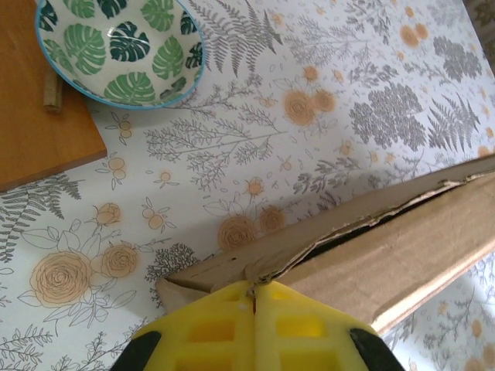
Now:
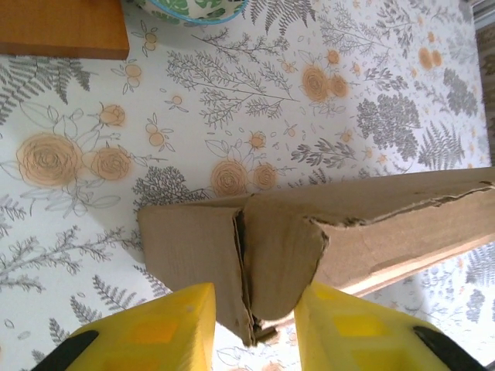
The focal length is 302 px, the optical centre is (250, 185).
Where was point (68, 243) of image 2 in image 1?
[98, 350]
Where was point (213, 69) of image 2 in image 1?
[193, 133]
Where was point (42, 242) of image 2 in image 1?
[74, 358]
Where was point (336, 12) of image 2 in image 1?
[302, 27]
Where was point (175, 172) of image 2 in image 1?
[182, 248]
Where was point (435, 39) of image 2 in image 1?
[414, 12]
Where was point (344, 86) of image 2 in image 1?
[330, 99]
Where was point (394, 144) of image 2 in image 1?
[398, 138]
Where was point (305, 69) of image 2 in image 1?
[285, 97]
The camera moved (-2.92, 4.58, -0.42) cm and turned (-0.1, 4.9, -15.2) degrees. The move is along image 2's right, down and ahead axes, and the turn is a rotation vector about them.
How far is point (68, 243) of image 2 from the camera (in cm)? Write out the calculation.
In image 1: (98, 350)
Lens distortion: small
Without the rotation = (98, 350) rotated by (0.1, -4.9, 15.2) degrees = (24, 307)
Shift in y = 307 - 243 = 64 px
Pixels from centre = 307 - 185 = 122 px
Depth = (focal length * move down - pixels from centre * move ahead) / shift = (302 * 4.58 - 122 * (-0.42)) / 64 = (1383.16 - (-51.24)) / 64 = 1434.4 / 64 = 22.4 cm
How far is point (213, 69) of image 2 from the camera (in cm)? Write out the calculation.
In image 1: (193, 133)
Lens distortion: small
Without the rotation = (193, 133) rotated by (0.1, -4.9, 15.2) degrees = (182, 115)
Shift in y = 115 - 69 = 46 px
Pixels from centre = 115 - 185 = -70 px
Depth = (focal length * move down - pixels from centre * move ahead) / shift = (302 * 4.58 - (-70) * (-0.42)) / 46 = (1383.16 - 29.4) / 46 = 1353.76 / 46 = 29.4 cm
